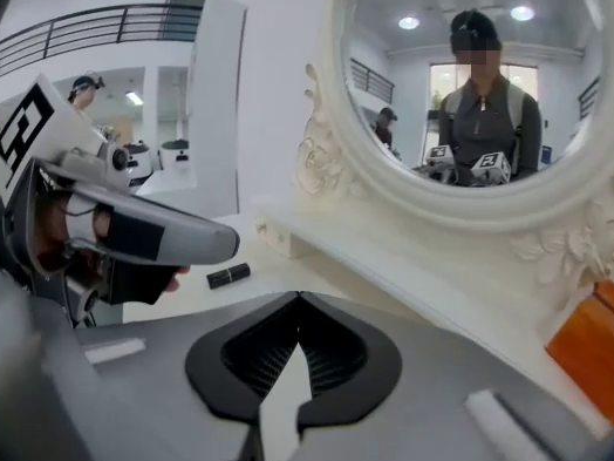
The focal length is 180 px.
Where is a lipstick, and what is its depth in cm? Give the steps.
Pixel: (230, 277)
Edge pixels: (207, 283), (250, 269)
Apparent size = sqrt((250 - 207)^2 + (283 - 269)^2) = 45 px
Real size ≈ 7.4 cm
Distance from the camera = focal length * real size / apparent size = 180 * 7.4 / 45 = 29.6 cm
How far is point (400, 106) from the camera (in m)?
0.27
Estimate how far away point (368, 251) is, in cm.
22.8
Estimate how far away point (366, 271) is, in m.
0.19
